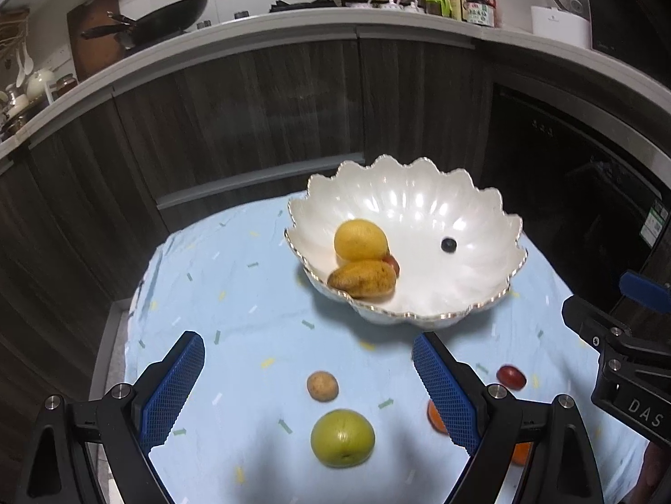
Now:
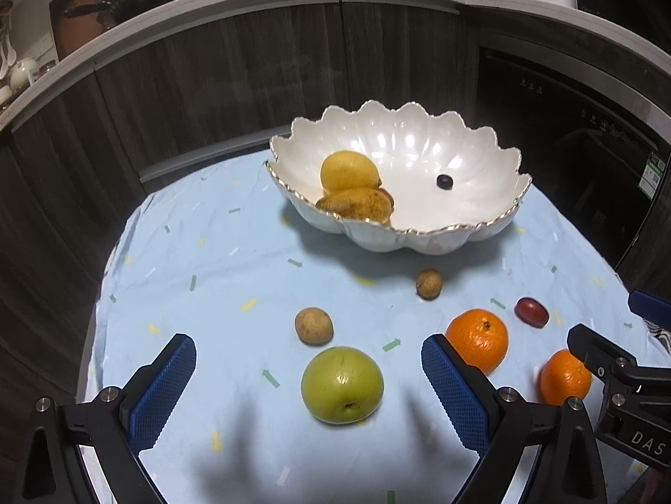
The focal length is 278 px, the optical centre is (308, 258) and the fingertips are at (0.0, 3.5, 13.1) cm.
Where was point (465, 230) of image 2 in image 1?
[456, 317]
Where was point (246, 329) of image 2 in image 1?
[264, 383]
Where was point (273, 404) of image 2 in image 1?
[287, 448]
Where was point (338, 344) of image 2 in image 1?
[341, 406]
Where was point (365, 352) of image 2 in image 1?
[362, 413]
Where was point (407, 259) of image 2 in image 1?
[405, 328]
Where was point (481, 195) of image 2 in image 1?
[481, 260]
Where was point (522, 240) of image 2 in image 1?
[515, 305]
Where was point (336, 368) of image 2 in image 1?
[338, 428]
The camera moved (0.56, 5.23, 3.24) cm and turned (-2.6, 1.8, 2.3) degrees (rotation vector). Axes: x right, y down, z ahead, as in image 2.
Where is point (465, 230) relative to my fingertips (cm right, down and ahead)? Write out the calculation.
Same point in image 1: (456, 317)
Lens distortion: too large to triangulate
Estimated depth ≈ 16.8 cm
Right of the camera ≈ 10.7 cm
Down from the camera ≈ -1.9 cm
Offset = (right, down, depth) - fingertips = (10.7, -1.9, 16.8) - (0.0, 3.5, 13.1) = (10.7, -5.4, 3.7) cm
Would the fingertips close on that exact spot? no
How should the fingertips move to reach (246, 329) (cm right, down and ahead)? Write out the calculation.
Same point in image 1: (264, 383)
Lens distortion: too large to triangulate
Estimated depth ≈ 21.0 cm
Right of the camera ≈ -4.9 cm
Down from the camera ≈ 5.6 cm
Offset = (right, down, depth) - fingertips = (-4.9, 5.6, 21.0) - (0.0, 3.5, 13.1) = (-4.9, 2.1, 7.9) cm
Would the fingertips close on that exact spot? no
